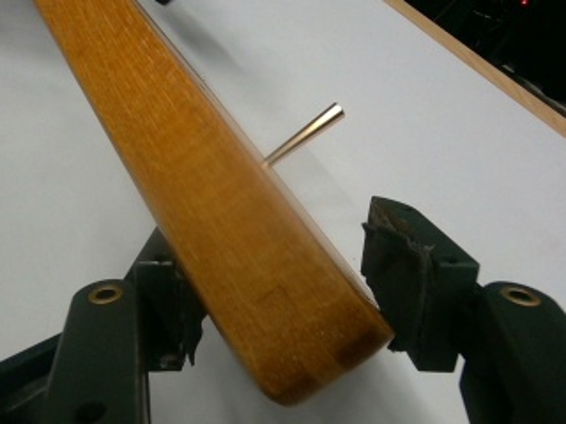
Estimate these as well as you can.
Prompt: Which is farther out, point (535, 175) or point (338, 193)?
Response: point (535, 175)

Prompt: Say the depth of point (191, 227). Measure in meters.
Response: 0.076

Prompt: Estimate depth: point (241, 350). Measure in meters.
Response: 0.070

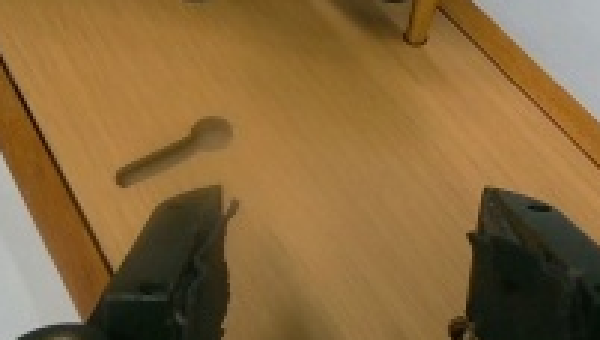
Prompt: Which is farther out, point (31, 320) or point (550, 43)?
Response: point (550, 43)

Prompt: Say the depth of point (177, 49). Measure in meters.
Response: 0.162

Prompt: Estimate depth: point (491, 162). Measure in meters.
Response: 0.146

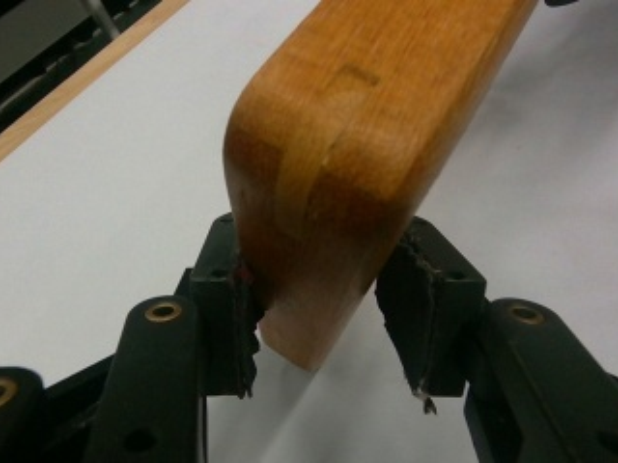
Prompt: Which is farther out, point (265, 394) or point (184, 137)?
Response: point (184, 137)

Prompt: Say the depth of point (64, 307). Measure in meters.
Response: 0.198

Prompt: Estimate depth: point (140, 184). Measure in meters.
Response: 0.241

